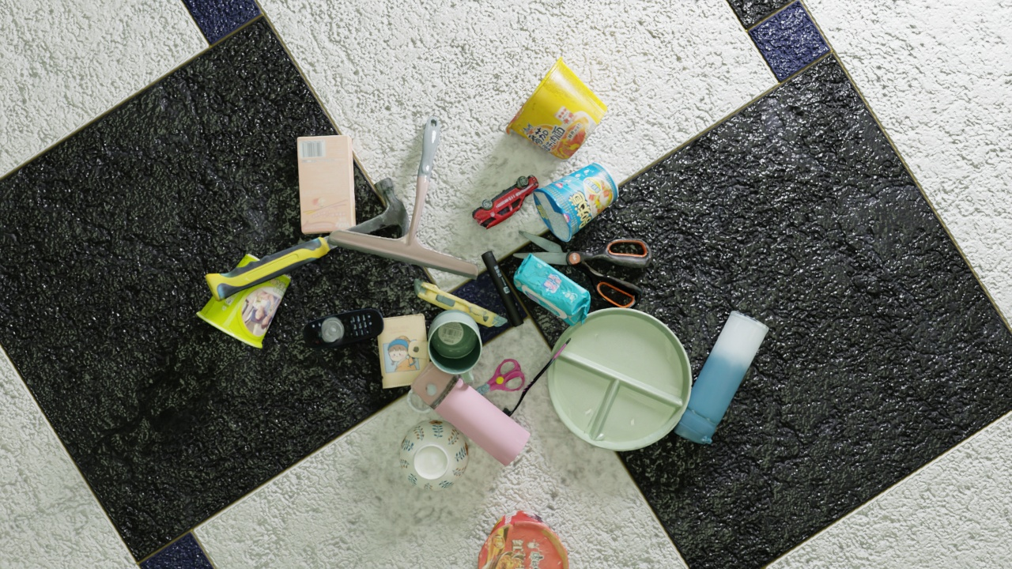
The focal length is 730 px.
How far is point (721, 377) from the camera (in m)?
1.13
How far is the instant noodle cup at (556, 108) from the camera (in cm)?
113.8
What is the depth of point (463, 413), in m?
1.12
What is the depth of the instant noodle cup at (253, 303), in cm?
114.9
